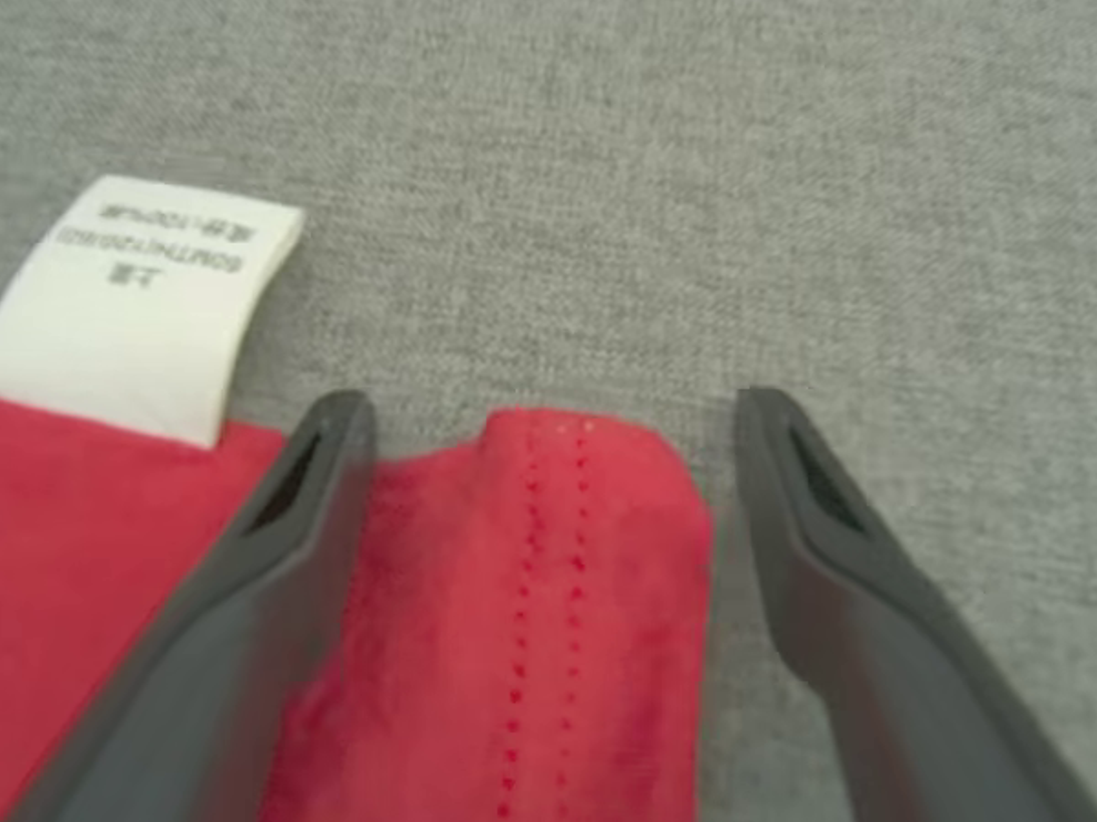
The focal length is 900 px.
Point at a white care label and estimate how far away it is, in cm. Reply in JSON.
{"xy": [139, 311], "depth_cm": 9.7}
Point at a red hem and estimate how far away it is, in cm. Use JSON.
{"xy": [532, 638], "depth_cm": 8.6}
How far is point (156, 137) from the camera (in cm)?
12.1
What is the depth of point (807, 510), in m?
0.086
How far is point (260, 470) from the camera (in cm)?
9.8
